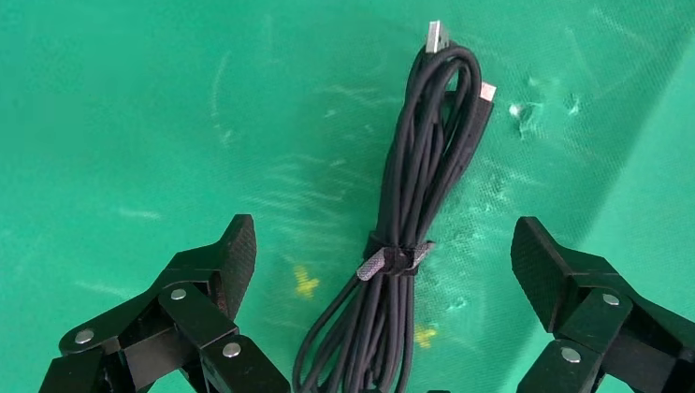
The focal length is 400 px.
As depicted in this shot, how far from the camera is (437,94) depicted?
169 millimetres

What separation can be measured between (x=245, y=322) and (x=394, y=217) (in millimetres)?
111

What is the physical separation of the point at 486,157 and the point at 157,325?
16.5cm

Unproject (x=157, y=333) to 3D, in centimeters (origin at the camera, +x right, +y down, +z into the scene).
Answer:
(-4.7, 3.4, 10.1)

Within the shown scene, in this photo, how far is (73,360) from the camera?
0.086 meters

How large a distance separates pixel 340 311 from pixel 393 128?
3.89 inches

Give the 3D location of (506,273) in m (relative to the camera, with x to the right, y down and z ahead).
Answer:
(0.087, 0.042, 0.217)

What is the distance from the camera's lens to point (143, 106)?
0.673ft

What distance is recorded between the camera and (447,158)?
0.589ft

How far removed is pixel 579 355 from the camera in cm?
8.3

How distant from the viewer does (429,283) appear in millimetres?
221

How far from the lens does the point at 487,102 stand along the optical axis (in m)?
0.183

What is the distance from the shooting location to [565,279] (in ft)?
0.383

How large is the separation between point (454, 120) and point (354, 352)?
119 mm

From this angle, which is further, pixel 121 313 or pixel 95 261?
pixel 95 261

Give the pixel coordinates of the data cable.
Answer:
[412,245]

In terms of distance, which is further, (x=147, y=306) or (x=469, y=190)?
(x=469, y=190)
